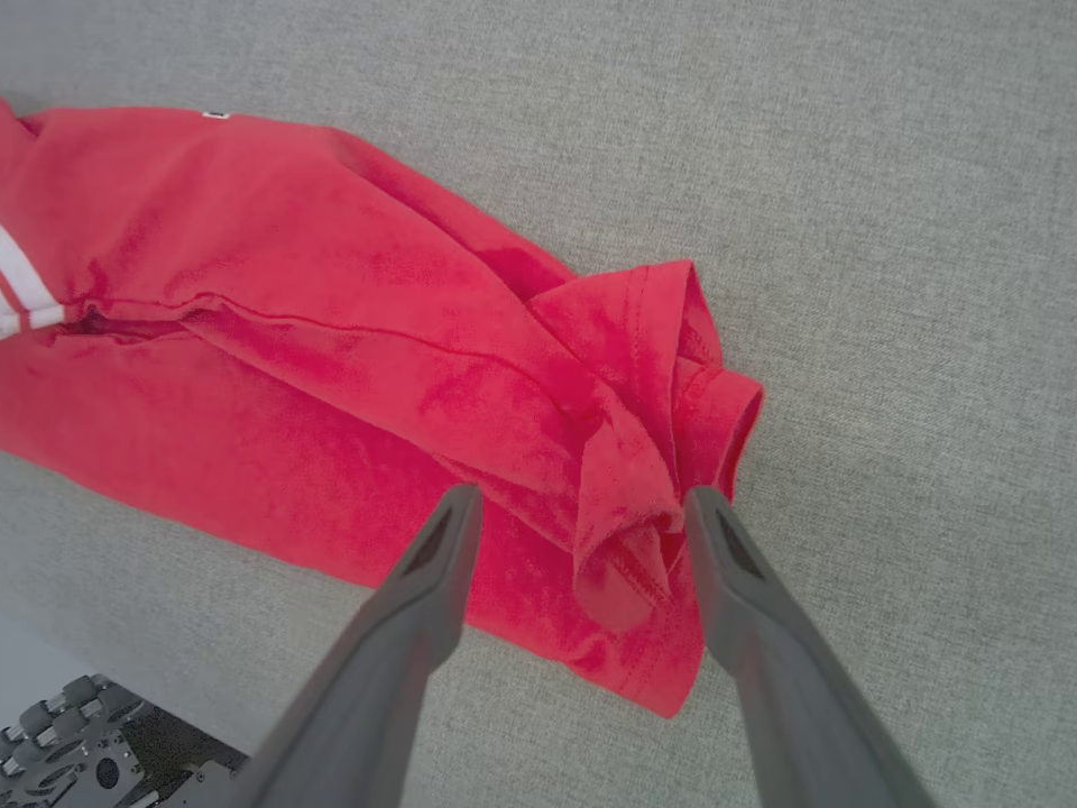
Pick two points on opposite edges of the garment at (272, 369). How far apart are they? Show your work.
Actual size ≈ 15.1 cm
Opposite edges: (214, 534), (355, 137)
Apparent size = √((355 - 214)² + (534 - 137)²) = 421 px
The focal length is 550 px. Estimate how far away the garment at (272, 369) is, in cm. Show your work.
Distance = focal length · actual size / apparent size = 550 · 15.1 / 421 = 19.7 cm
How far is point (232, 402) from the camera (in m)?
0.20
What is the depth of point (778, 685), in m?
0.07
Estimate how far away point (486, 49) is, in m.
0.21
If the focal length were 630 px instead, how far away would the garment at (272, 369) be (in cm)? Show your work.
Distance = focal length · actual size / apparent size = 630 · 15.1 / 421 = 22.6 cm
